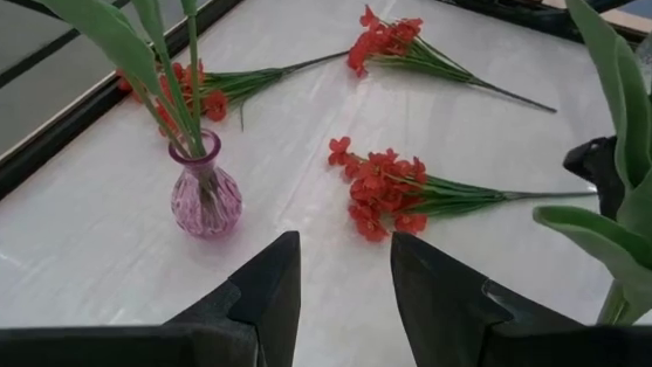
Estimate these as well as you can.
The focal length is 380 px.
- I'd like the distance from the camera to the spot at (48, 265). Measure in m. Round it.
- 0.31 meters or so.
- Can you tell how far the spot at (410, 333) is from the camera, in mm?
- It's 92 millimeters away.
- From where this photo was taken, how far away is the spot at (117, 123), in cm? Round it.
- Maybe 42 centimeters.
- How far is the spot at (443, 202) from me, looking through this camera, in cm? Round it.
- It's about 39 centimeters away.
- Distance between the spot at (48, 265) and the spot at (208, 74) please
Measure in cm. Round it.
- Around 26 centimeters, point to point.
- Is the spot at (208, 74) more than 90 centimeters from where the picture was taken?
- no
